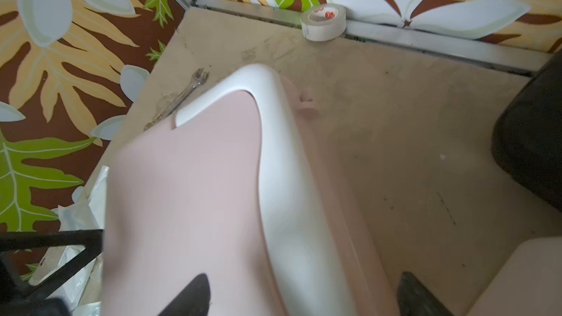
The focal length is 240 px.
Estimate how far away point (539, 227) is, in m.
0.195
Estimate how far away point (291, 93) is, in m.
0.142
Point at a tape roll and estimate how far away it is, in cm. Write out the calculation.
Pixel: (323, 20)
Edge pixels: (301, 23), (345, 21)
Size in pixels = √((345 - 301)² + (23 - 21)²) = 44 px
Actual size ≈ 6.2 cm
Depth = focal length · actual size / size in pixels = 240 · 6.2 / 44 = 33.8 cm
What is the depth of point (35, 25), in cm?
38.6
